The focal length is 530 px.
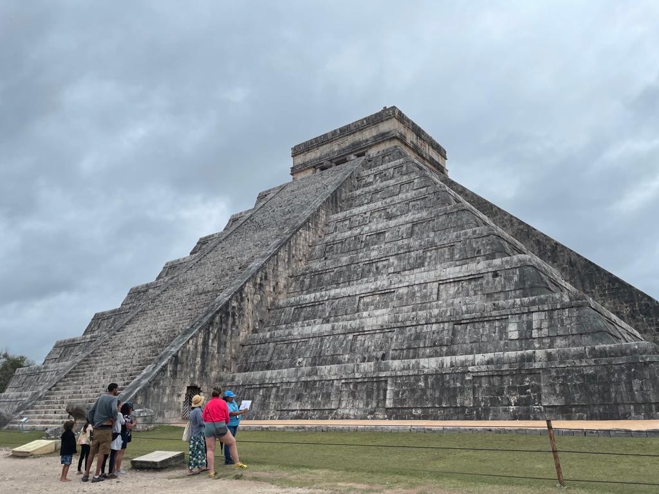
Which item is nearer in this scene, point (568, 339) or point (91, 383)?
point (568, 339)

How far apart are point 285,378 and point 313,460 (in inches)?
216

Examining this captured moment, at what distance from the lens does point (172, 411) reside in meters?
12.1

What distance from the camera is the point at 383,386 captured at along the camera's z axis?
10.5m

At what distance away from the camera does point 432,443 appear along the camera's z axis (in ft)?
24.3

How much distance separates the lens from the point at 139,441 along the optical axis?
954 cm

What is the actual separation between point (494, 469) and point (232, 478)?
2.84 meters

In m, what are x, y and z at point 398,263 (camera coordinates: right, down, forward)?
(1.76, 0.42, 13.62)

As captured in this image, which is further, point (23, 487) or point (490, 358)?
point (490, 358)

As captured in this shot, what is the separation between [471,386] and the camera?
9578mm

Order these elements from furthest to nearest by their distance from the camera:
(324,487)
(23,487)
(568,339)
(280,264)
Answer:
(280,264), (568,339), (23,487), (324,487)

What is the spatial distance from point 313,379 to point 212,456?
17.8 ft

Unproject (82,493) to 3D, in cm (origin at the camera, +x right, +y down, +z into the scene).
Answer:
(-264, 264, 566)

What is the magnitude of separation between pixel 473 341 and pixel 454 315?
786mm

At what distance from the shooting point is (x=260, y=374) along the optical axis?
12508 mm

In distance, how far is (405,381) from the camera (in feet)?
33.9

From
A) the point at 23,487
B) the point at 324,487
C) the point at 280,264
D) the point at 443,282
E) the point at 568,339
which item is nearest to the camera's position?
the point at 324,487

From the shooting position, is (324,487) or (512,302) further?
(512,302)

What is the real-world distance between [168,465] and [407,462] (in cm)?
304

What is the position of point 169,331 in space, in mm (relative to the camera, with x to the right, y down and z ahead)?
(-4372, 2314, 14469)

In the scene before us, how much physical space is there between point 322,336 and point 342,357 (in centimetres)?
99

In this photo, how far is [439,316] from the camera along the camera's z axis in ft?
37.0

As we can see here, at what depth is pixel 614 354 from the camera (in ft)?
28.1
